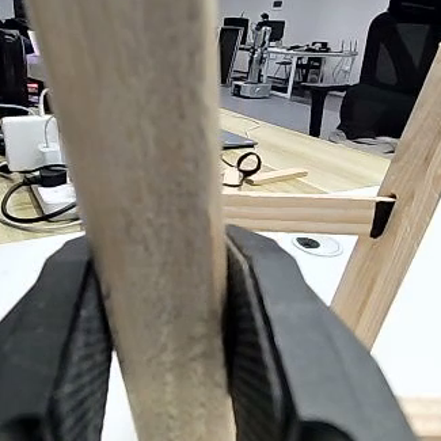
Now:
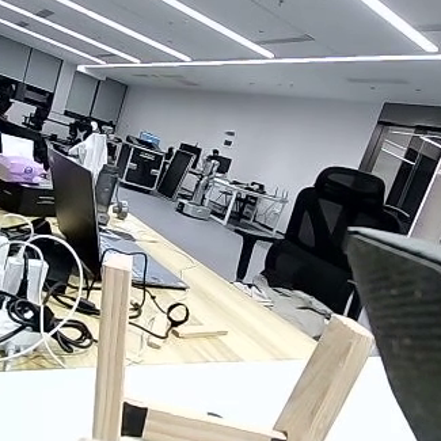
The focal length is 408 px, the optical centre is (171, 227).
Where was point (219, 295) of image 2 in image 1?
[292, 145]
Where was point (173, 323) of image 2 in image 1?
[244, 174]
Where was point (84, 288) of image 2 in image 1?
hidden
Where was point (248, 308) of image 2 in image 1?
[328, 151]
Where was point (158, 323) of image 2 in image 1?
[228, 176]
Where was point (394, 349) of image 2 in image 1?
on the gripper
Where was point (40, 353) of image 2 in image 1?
hidden
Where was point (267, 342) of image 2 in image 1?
[355, 176]
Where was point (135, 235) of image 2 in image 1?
hidden
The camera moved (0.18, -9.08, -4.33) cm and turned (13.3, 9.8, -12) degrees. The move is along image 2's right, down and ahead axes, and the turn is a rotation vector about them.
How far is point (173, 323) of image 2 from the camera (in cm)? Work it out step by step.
Same point in image 1: (244, 174)
Lens distortion: small
Without the rotation = (244, 174) rotated by (-13.3, -9.8, 12) degrees = (173, 278)
Parallax in y = 278 - 323 = -45 px
Pixels from centre = 278 - 227 = 51 px
Depth = (focal length * move down - pixels from centre * move ahead) / parallax = (408 * (-9.08) - 51 * (-4.33)) / (-45) = (-3704.64 - (-220.83)) / (-45) = -3483.81 / (-45) = 77.4 cm
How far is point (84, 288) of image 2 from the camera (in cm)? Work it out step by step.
Same point in image 1: hidden, so can't triangulate
Estimated depth: about 81.3 cm
